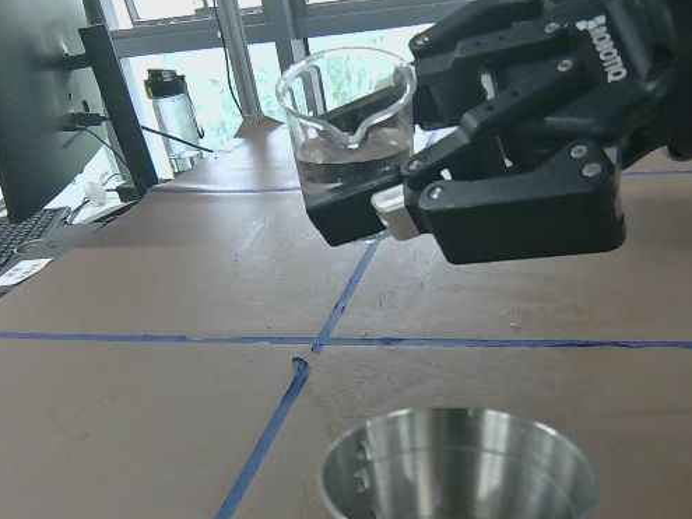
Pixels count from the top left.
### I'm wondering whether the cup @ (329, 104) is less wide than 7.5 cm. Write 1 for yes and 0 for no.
1

